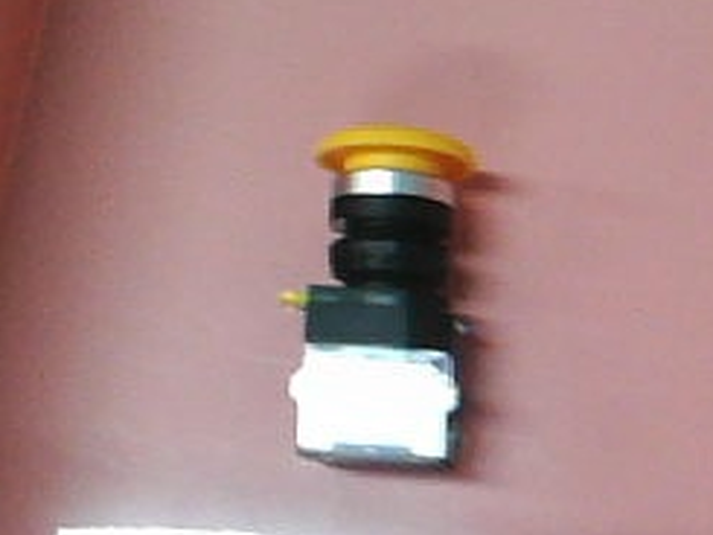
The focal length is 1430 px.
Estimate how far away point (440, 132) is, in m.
0.365
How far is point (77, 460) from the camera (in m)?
0.346
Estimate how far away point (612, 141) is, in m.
0.361
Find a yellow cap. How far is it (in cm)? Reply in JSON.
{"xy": [362, 146], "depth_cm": 33.0}
